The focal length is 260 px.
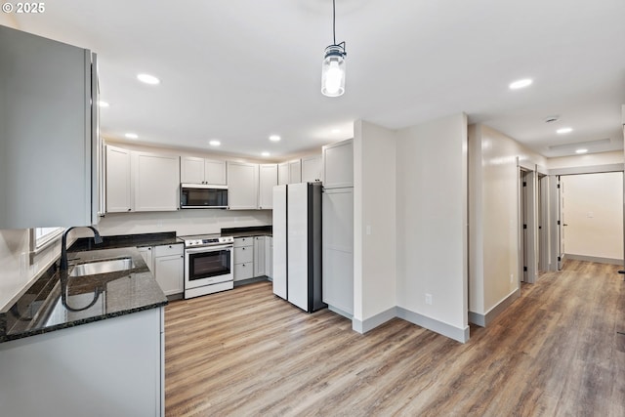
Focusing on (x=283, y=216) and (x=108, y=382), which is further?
(x=283, y=216)

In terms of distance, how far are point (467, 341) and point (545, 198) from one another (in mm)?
4375

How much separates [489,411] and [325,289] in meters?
2.11

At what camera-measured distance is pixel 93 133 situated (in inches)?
52.1

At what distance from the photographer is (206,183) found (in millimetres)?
4594

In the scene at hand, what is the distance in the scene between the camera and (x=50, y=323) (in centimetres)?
121

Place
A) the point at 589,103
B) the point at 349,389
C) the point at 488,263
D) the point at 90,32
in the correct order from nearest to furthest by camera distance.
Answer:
the point at 90,32, the point at 349,389, the point at 589,103, the point at 488,263

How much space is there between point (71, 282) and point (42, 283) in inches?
5.8

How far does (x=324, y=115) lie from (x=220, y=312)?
2898 millimetres

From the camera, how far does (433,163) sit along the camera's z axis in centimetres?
307

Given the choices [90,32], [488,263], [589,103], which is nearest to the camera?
[90,32]

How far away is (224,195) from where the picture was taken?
478cm

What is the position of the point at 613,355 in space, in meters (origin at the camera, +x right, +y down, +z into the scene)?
(2.90, 1.42, 2.53)

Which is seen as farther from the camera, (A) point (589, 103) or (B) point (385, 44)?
(A) point (589, 103)

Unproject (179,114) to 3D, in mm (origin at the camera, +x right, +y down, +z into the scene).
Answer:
(-1471, -1035, 2898)

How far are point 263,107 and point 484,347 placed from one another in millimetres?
3353

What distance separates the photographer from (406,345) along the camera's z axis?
277 cm

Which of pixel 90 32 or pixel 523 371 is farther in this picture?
pixel 523 371

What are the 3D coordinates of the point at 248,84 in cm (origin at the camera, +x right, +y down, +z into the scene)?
(-53, -102, 217)

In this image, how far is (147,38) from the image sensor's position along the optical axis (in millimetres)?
1561

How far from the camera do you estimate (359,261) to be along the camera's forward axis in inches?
120

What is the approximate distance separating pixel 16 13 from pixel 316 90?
1.80m

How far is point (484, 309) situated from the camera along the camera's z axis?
315cm
